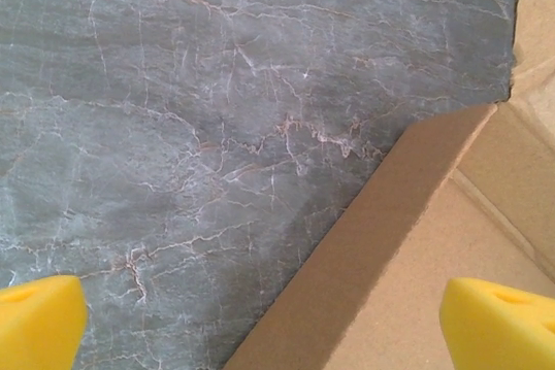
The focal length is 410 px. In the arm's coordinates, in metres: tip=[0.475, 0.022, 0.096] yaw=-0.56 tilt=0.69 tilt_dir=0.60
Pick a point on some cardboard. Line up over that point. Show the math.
Cardboard: at (481, 194)
Where the gripper would land: (202, 260)
Gap right in the image ≈ 0.145 m
Gap up in the image ≈ 0.029 m
Image right, in the arm's axes = (cos(yaw), sin(yaw)) = (cos(-0.56), sin(-0.56)) = (0.847, -0.531)
Image up, in the arm's axes = (-sin(yaw), cos(yaw)) = (0.531, 0.847)
Move = gap right × image right + gap up × image up = 0.145 × (0.847, -0.531) + 0.029 × (0.531, 0.847) = (0.138, -0.052) m
Goal = tip + move = (0.475, 0.022) + (0.138, -0.052) = (0.613, -0.030) m
Length of the move = √(0.138² + (-0.052)²) = 0.147 m
Lined up to begin with (within 0.02 m)? 0.147 ≥ 0.02, so no
